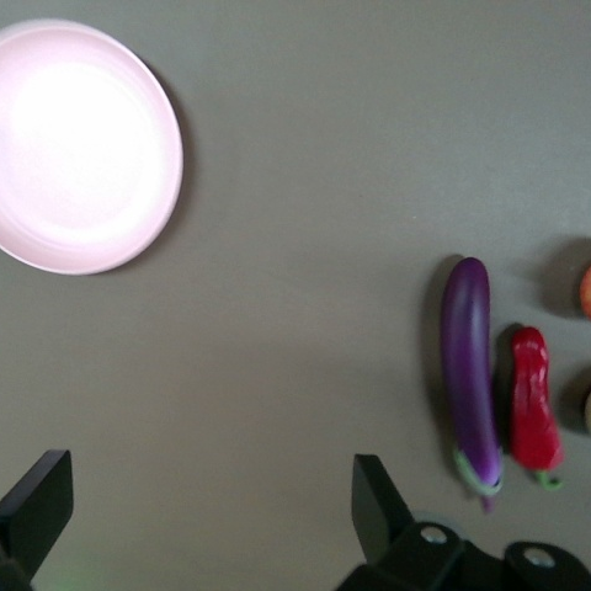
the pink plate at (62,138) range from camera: 404mm
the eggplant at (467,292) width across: 36mm
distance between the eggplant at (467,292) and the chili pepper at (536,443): 166mm
